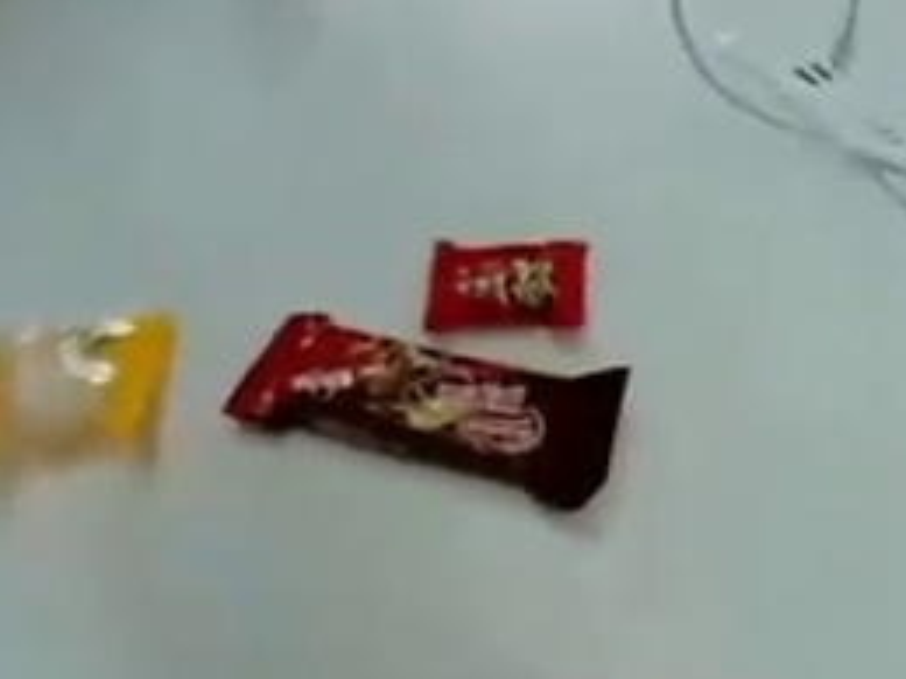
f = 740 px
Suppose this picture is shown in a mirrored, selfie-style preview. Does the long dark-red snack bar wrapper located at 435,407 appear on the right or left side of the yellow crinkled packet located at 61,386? left
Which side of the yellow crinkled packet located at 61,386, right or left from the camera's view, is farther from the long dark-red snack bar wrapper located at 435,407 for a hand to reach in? left
